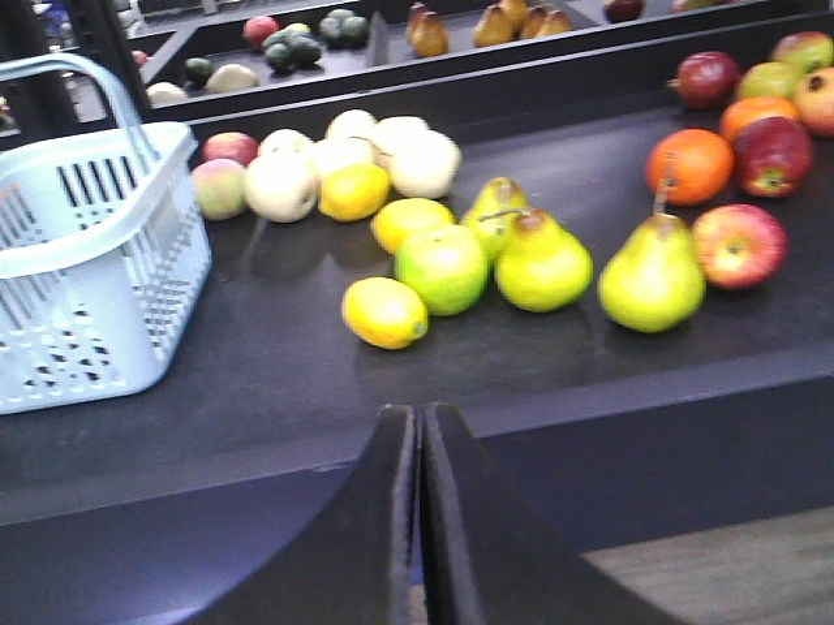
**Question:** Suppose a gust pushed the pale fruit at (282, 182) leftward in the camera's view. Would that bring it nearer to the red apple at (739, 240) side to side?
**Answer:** no

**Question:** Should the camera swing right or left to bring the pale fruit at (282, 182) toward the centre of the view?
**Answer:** left

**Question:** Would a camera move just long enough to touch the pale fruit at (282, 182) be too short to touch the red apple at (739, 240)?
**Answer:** no

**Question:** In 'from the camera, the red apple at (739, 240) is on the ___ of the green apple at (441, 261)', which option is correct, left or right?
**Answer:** right

